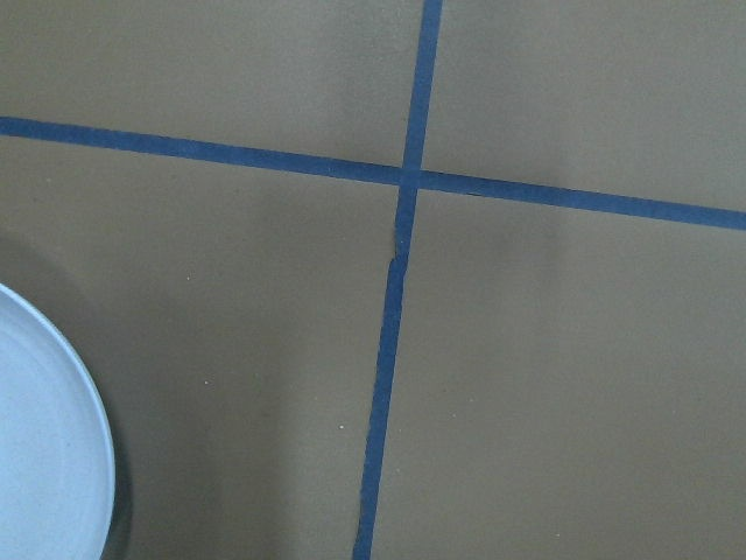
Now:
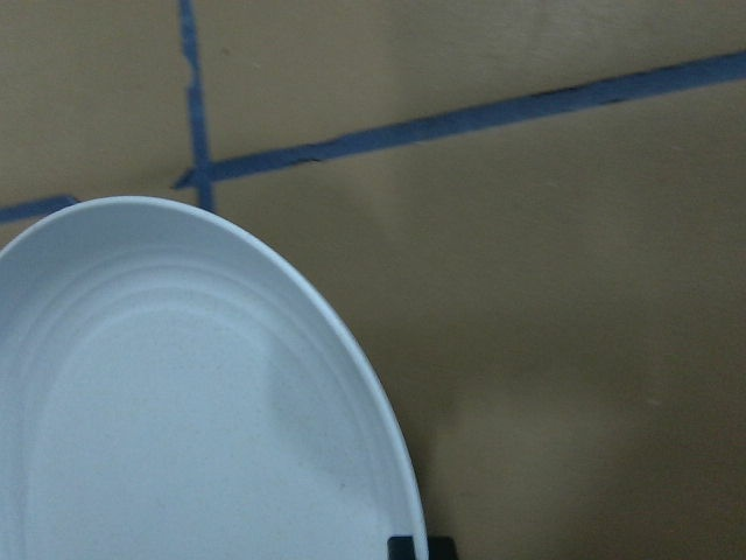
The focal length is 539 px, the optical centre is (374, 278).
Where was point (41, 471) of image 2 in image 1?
out of view
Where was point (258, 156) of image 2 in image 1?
out of view
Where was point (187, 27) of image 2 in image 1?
out of view
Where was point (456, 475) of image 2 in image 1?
out of view
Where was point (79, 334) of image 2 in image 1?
out of view
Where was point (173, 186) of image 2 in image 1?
out of view
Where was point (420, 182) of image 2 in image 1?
out of view
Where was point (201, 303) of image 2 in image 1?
out of view
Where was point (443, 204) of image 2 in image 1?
out of view
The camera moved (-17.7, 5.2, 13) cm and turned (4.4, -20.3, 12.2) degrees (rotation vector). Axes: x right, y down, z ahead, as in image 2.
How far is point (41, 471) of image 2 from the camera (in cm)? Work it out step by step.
Same point in image 1: out of view, so can't triangulate
Depth by eye ≈ 22.9 cm
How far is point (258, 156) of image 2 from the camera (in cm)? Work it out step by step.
Same point in image 1: out of view, so can't triangulate
Depth by eye ≈ 26.1 cm
